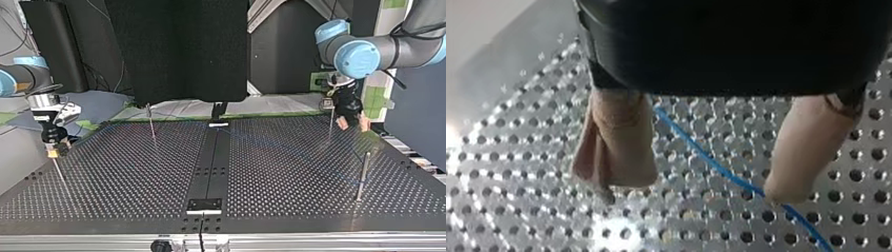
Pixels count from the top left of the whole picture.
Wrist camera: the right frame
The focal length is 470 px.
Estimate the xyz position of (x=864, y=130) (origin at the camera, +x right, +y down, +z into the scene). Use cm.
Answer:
(13.1, 0.3, 31.4)

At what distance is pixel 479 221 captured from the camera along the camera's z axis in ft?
1.17

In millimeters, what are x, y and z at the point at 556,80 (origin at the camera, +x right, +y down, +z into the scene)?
(-90, -36, 387)

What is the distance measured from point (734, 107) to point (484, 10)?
1181 mm

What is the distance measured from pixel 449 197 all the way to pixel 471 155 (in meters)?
0.04

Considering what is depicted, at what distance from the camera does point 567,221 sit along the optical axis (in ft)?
1.12

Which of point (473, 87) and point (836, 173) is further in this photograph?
point (473, 87)

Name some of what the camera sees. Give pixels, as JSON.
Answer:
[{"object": "blue cable", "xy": [825, 244]}]

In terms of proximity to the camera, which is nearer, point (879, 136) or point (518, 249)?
point (879, 136)

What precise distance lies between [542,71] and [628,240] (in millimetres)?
159

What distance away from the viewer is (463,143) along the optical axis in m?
0.39

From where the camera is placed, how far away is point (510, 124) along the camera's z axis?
0.38 meters

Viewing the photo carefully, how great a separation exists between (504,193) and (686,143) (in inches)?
5.59

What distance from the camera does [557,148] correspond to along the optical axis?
0.36 metres

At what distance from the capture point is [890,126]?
31.1 cm

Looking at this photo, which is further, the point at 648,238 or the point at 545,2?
the point at 545,2

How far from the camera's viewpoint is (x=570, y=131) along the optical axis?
0.37m

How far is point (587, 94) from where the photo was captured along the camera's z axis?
376mm
